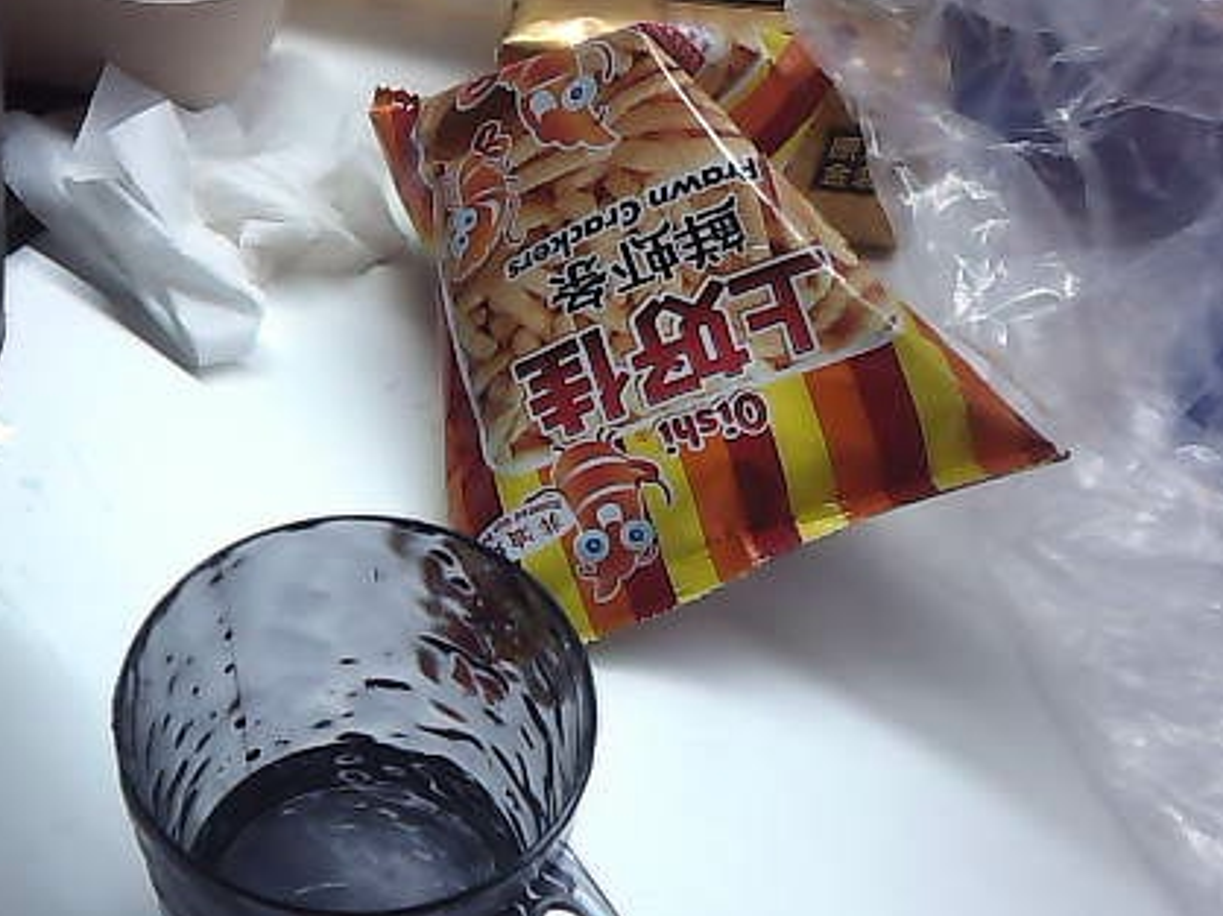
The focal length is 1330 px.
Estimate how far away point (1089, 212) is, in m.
0.29
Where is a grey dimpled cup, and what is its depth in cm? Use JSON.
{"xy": [358, 700], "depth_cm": 27.4}
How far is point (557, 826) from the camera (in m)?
0.20
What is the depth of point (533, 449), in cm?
32.9
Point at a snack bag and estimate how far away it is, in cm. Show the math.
Position in the image: (689, 387)
Edge pixels: (582, 44), (781, 551)
Size in pixels = sqrt((781 - 582)**2 + (551 - 44)**2) = 545 px
Actual size ~ 14.2 cm
Depth = focal length * actual size / size in pixels = 1330 * 14.2 / 545 = 34.7 cm
